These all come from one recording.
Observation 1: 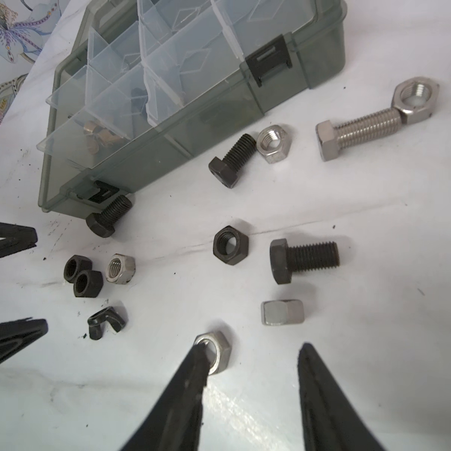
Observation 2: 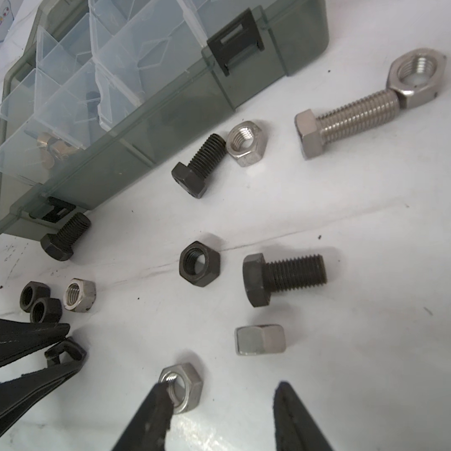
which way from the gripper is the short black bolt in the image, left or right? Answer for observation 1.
Right
